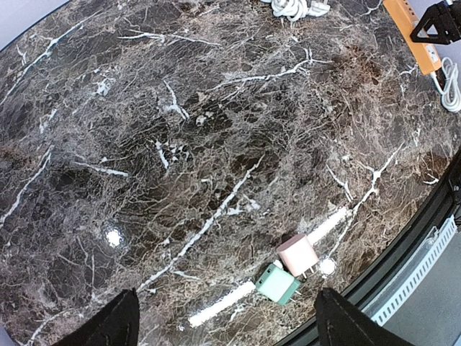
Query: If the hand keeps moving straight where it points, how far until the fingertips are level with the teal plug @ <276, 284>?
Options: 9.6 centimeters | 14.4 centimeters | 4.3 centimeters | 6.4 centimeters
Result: 14.4 centimeters
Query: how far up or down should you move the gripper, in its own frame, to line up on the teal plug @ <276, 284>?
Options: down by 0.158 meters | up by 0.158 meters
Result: down by 0.158 meters
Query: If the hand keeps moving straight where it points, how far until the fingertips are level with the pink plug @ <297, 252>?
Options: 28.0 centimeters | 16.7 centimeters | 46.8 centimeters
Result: 16.7 centimeters
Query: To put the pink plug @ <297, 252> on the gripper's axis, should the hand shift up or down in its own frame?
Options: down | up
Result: down
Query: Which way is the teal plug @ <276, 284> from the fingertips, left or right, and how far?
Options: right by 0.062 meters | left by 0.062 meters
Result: right by 0.062 meters
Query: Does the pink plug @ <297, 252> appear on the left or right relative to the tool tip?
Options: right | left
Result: right
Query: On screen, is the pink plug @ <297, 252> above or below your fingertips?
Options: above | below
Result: above
